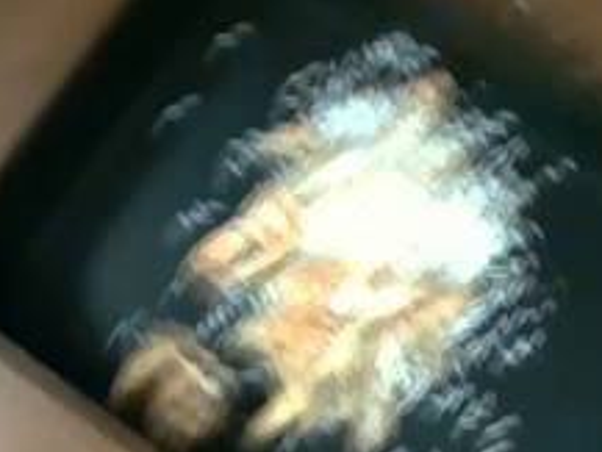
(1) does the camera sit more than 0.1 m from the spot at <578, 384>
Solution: Yes
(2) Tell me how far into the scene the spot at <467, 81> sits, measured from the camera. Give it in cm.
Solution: 34.4 cm
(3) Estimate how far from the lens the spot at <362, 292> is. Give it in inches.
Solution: 12.7 in
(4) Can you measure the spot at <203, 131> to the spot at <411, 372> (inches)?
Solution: 4.7 in
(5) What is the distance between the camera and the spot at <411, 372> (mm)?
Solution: 317 mm
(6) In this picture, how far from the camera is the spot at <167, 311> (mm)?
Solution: 334 mm
